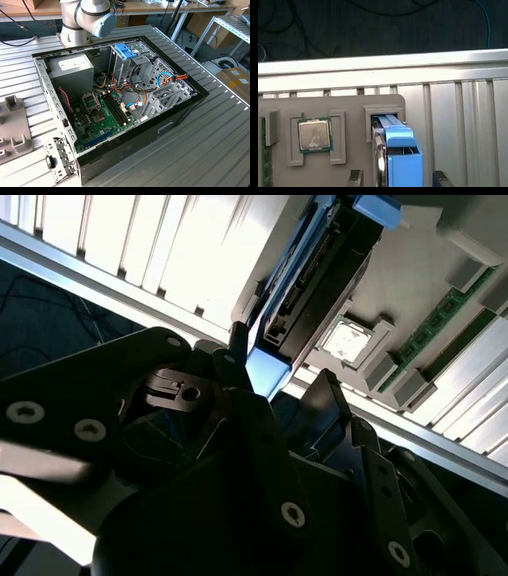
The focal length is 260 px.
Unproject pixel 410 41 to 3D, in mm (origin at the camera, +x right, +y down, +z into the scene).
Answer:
(123, -233, 1150)

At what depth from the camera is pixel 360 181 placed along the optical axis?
0.137 meters

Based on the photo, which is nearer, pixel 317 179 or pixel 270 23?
pixel 317 179

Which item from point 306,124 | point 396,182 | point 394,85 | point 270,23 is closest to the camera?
point 396,182

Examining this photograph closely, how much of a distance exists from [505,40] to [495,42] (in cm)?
4.5

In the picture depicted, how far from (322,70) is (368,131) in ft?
0.317

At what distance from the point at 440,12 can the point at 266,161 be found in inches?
41.55

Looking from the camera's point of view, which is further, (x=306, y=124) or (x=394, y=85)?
(x=394, y=85)

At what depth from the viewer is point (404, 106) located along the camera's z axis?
1.009ft

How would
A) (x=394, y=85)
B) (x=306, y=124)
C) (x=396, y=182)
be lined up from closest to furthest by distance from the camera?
(x=396, y=182), (x=306, y=124), (x=394, y=85)

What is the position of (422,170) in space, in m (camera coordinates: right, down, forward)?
(0.023, 0.045, 0.155)

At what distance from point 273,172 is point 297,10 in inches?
38.28

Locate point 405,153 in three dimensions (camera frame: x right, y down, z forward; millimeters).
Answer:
(13, 36, 156)

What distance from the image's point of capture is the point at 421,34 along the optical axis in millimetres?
1153

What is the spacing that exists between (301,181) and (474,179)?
0.206m

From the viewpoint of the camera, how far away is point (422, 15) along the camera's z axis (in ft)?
3.782

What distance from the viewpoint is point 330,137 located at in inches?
11.47

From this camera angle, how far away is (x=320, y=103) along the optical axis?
30.1cm

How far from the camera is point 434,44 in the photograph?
1.158 meters

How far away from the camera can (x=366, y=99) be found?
0.305 m

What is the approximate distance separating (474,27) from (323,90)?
1.032 m

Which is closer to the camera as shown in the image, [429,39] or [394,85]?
[394,85]

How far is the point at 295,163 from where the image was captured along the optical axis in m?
0.288
